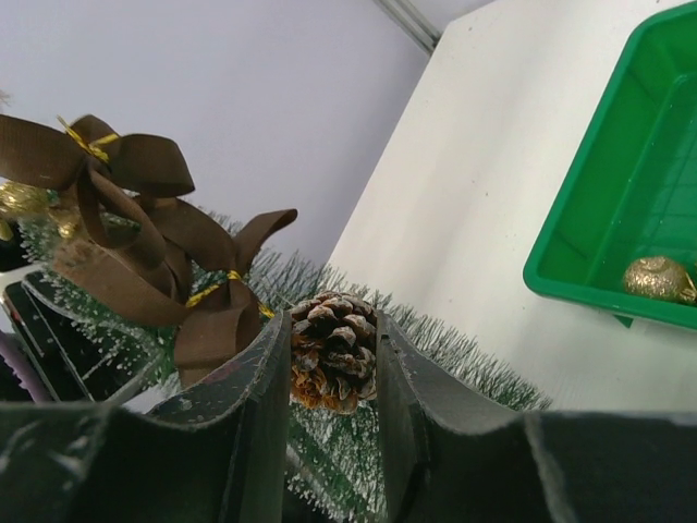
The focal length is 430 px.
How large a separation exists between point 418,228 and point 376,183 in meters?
0.172

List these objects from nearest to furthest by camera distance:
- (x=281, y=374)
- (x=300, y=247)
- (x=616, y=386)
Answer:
(x=281, y=374), (x=616, y=386), (x=300, y=247)

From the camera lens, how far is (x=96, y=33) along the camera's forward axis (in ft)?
1.888

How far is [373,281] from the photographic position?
23.08 inches

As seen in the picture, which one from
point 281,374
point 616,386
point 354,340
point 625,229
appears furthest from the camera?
point 625,229

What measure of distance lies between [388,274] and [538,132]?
0.244m

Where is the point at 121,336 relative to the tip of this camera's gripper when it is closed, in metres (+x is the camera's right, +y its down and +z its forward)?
(-0.127, 0.021, 0.094)

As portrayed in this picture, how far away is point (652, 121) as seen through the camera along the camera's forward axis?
13.97 inches

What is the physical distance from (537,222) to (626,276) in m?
0.132

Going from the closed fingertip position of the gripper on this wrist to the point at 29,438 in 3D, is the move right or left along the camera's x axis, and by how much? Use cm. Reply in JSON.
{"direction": "left", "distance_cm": 2.1}

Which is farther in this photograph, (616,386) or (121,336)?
(616,386)

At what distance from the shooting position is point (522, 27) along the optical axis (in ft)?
1.907

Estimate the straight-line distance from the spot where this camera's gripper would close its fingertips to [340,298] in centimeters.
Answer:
1.1

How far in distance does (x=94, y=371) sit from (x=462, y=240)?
1.236ft

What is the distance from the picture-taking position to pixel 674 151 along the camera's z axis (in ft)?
1.108

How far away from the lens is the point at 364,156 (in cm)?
80.2

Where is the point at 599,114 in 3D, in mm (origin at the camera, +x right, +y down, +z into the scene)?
(199, -119, 335)

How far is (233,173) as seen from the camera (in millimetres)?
689

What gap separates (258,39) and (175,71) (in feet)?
0.473

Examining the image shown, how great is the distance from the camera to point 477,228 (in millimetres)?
477

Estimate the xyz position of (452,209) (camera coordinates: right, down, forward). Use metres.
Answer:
(0.128, -0.068, 0.524)

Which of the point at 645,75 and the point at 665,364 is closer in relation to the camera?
the point at 665,364

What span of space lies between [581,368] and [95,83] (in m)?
0.673

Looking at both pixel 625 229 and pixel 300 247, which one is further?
pixel 300 247

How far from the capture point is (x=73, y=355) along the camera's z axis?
0.263m

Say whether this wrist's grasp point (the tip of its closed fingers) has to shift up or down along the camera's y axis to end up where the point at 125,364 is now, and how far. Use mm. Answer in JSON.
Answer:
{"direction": "down", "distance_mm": 39}

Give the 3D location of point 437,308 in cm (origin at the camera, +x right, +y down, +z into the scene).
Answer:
(9.8, 4.8, 46.9)
